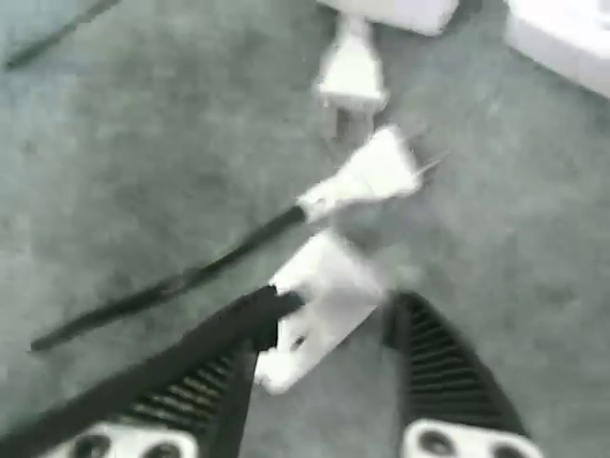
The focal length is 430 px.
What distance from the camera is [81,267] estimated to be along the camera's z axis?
0.165m

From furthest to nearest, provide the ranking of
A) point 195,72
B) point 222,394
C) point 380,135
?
point 195,72, point 380,135, point 222,394

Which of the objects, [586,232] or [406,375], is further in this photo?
[586,232]

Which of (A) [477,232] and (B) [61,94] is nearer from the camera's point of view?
(A) [477,232]

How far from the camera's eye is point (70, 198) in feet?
0.548

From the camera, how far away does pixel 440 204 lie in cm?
15.2

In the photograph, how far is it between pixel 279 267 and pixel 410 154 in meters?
0.062

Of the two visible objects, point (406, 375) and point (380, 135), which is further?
point (380, 135)

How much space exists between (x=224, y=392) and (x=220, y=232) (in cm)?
8.1

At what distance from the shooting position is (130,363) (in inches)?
6.30

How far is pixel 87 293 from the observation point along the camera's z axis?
164 millimetres

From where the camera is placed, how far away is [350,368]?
0.152 meters

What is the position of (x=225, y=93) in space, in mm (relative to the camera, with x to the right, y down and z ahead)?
(-34, -51, 163)

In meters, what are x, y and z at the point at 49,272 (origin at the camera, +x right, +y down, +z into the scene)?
(-0.102, 0.016, 0.166)

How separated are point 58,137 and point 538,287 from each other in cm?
18.6

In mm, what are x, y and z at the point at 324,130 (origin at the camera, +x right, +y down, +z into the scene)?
(4, -37, 158)

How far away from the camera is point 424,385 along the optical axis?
0.090 metres

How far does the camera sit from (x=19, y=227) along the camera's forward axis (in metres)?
0.169

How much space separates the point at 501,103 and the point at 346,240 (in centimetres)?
7.3

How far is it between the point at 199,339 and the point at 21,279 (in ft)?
0.366

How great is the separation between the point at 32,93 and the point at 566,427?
23.2 centimetres

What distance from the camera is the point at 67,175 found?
168 millimetres

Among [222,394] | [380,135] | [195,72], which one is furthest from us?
[195,72]
